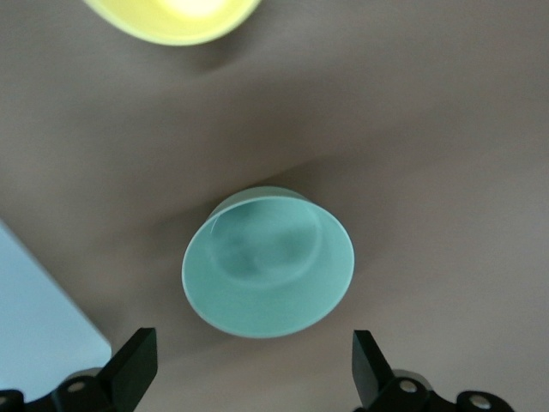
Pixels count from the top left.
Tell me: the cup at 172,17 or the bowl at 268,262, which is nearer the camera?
cup

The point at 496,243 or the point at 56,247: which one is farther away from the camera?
point at 496,243

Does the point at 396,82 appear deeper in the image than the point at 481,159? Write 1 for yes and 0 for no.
0

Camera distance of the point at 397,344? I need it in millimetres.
357

